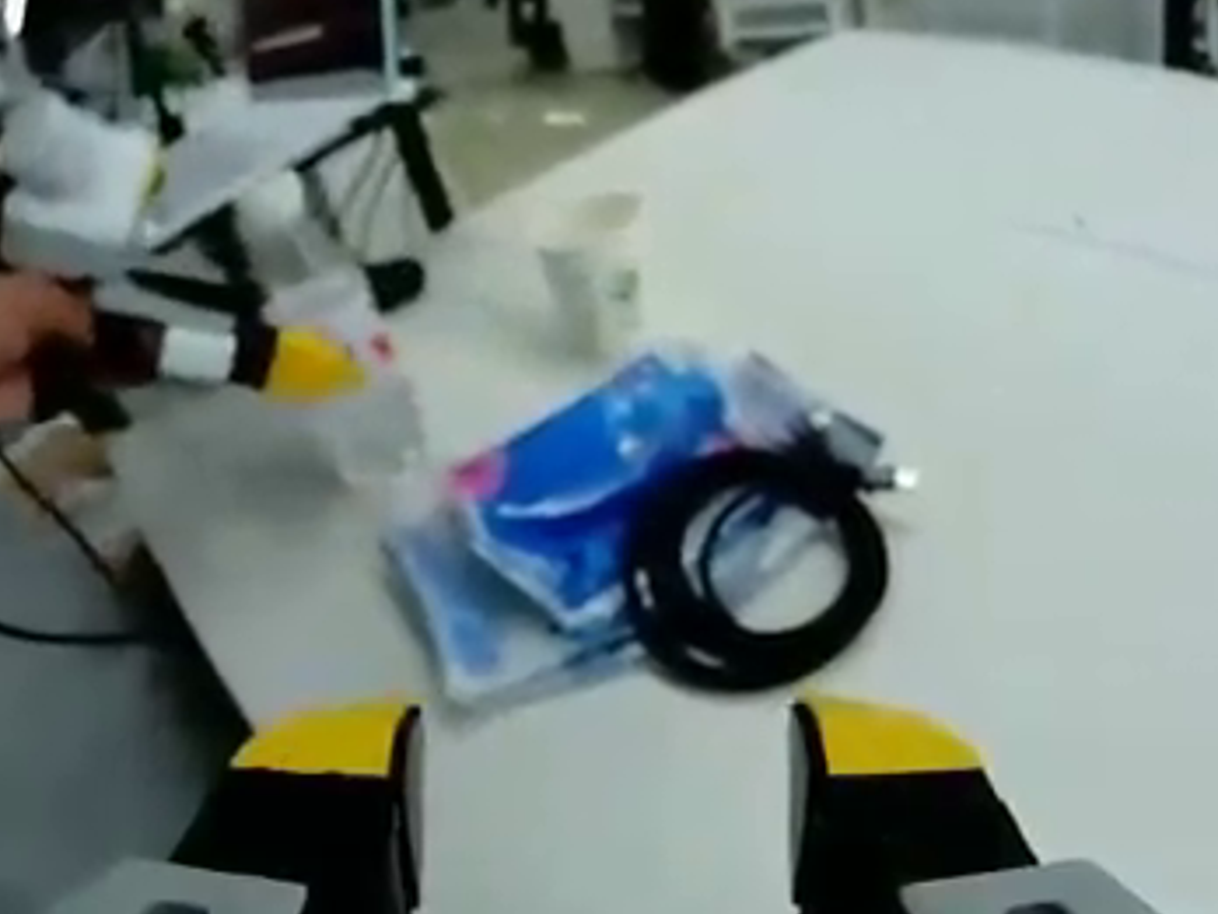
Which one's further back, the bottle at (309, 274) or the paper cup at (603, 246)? the paper cup
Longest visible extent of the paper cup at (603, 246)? 9.8 centimeters
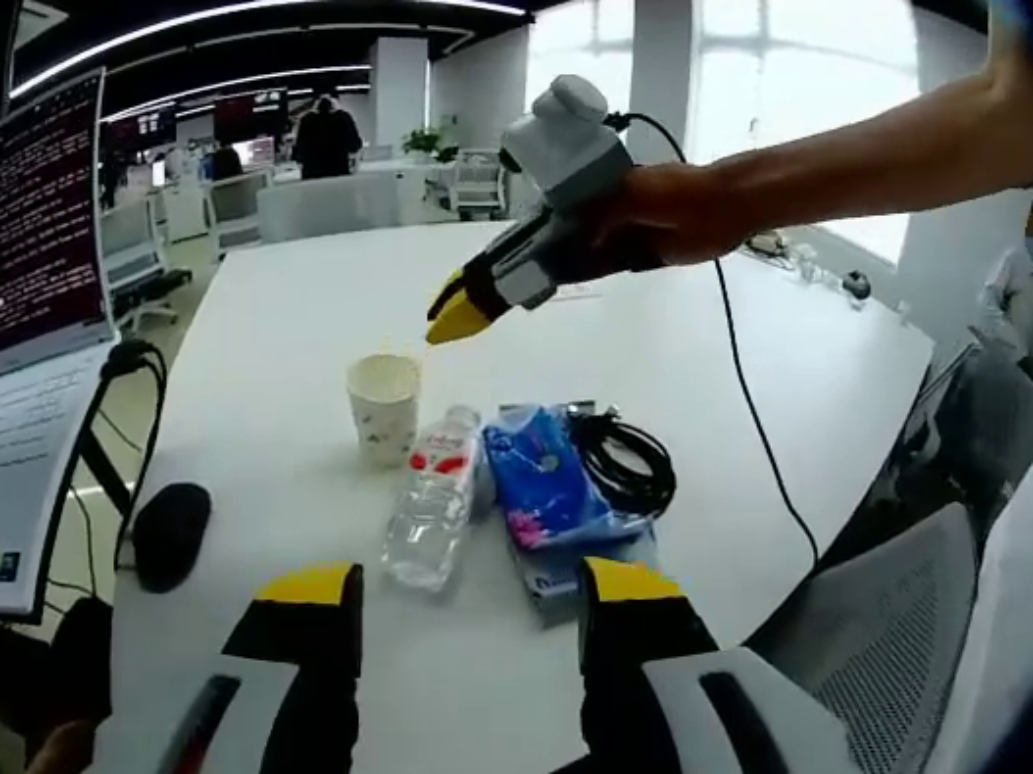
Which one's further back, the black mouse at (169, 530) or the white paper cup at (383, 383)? the white paper cup
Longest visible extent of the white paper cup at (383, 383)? 9.7 centimeters
